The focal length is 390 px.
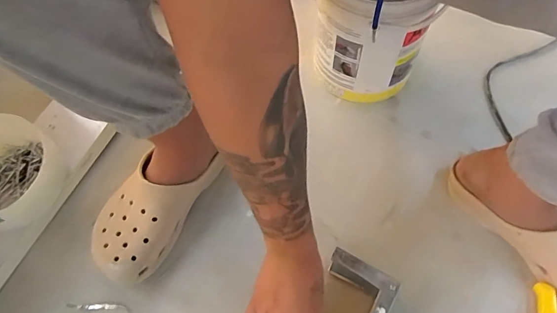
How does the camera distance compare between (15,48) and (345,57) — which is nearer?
(15,48)

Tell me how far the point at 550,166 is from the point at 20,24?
1.464ft

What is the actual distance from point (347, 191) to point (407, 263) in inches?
5.11

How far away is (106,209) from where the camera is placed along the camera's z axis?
539 mm

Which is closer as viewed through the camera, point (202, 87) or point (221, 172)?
point (202, 87)

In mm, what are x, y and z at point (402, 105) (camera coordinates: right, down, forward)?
(205, -86, 652)

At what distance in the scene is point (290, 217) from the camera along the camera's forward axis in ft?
1.23

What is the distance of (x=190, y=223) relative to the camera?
0.56m

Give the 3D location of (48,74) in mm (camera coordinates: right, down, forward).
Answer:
(-171, -61, 286)

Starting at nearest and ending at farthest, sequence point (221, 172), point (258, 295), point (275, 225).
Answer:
point (275, 225), point (258, 295), point (221, 172)

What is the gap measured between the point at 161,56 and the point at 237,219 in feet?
0.94

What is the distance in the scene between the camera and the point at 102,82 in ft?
1.04

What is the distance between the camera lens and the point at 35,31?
0.822ft

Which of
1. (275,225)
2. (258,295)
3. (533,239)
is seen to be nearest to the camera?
(275,225)

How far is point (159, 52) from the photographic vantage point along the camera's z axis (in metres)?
0.34

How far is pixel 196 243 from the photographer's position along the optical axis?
551mm

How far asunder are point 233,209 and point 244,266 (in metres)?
0.08

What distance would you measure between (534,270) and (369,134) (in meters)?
0.28

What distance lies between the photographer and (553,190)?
38.9cm

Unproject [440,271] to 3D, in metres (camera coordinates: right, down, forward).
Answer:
(0.210, 0.149, 0.514)

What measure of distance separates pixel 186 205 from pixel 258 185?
0.23 m

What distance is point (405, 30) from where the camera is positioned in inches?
20.01

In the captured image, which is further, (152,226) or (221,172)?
(221,172)
